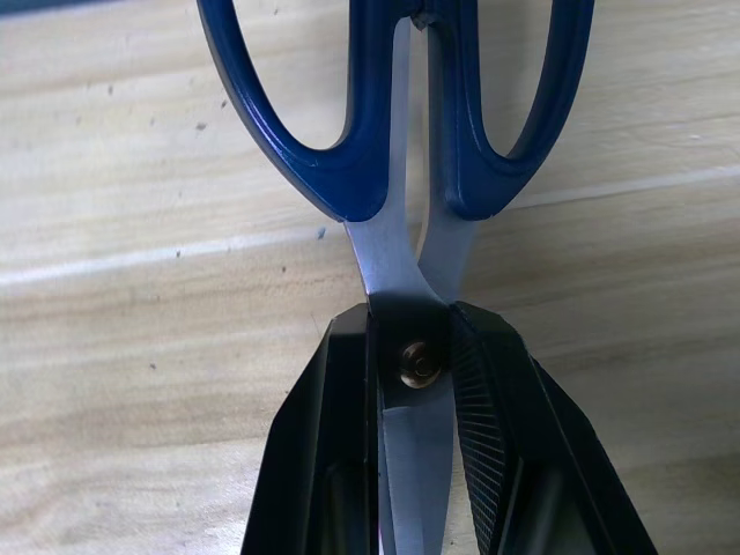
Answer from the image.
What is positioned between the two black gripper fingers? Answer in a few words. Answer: the pivot area of the scissors
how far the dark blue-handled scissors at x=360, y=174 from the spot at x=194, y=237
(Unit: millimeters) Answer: A straight line from the dark blue-handled scissors at x=360, y=174 to the spot at x=194, y=237 would be 89 mm long.
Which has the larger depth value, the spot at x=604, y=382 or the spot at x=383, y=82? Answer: As for the spot at x=604, y=382 and the spot at x=383, y=82, the farther away is the spot at x=604, y=382.
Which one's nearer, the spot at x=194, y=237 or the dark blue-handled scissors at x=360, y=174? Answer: In this photo, of the spot at x=194, y=237 and the dark blue-handled scissors at x=360, y=174, the one closer to the camera is the dark blue-handled scissors at x=360, y=174.
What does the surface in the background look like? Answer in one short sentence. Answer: It is a light surface with a wood-grain pattern.
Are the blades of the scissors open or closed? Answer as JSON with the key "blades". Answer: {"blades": "closed"}
